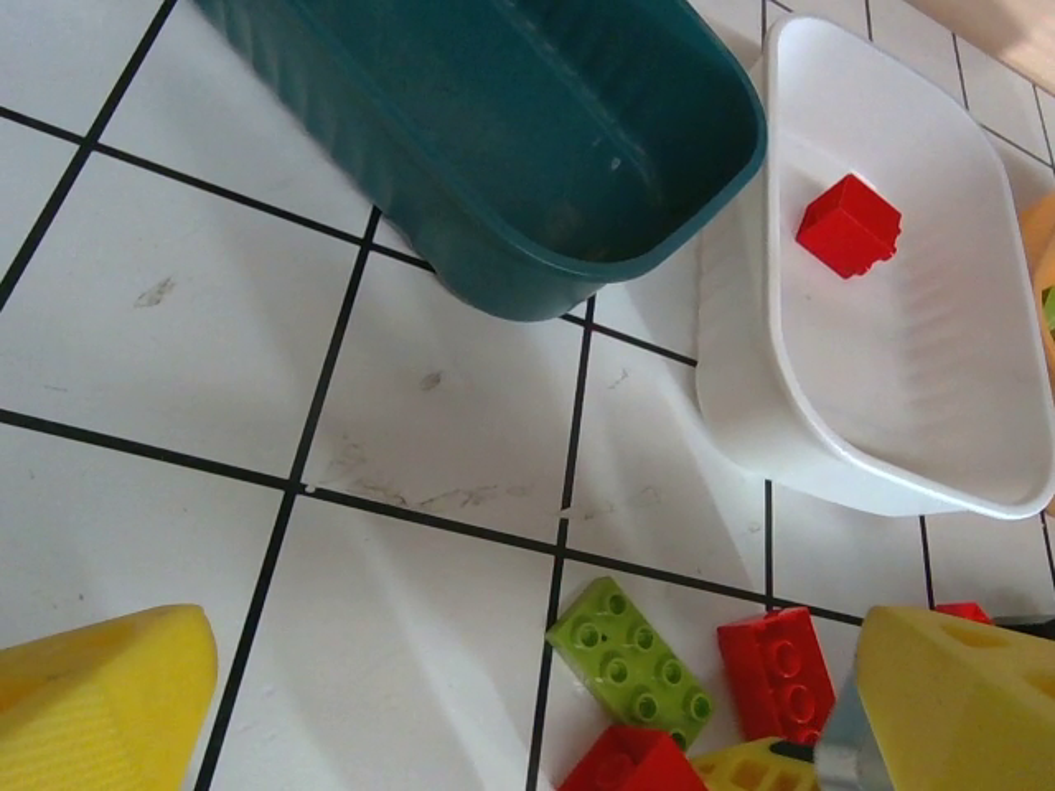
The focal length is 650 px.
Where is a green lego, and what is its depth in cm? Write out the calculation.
Location: (602, 635)
Opposite edges: (573, 602), (691, 742)
Size in the image = sqrt((691 - 573)^2 + (742 - 602)^2) = 183 px
Real size: about 6.2 cm
Depth = focal length * real size / size in the image = 650 * 6.2 / 183 = 22.0 cm
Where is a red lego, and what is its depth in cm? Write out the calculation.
Location: (851, 226)
Opposite edges: (816, 200), (887, 258)
Size in the image = sqrt((887 - 816)^2 + (258 - 200)^2) = 92 px
Real size: about 4.9 cm
Depth = focal length * real size / size in the image = 650 * 4.9 / 92 = 34.6 cm
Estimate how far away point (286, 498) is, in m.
0.21
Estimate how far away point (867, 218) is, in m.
0.34
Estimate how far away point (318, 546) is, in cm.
21.3
